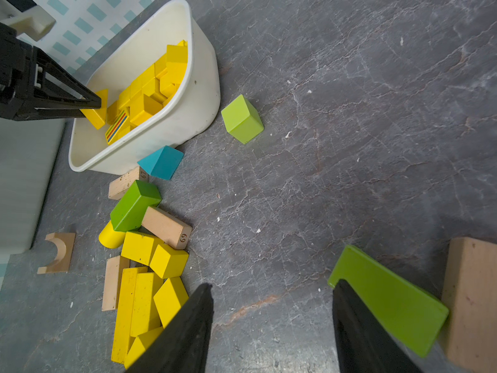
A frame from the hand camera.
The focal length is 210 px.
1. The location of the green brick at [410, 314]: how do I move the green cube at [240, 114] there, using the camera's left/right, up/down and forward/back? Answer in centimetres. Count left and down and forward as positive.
-10.8, 13.2, -9.5
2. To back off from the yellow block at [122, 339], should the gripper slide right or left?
right
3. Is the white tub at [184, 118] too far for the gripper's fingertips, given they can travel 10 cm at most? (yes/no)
Yes
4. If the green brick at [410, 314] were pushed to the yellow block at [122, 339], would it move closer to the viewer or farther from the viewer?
farther
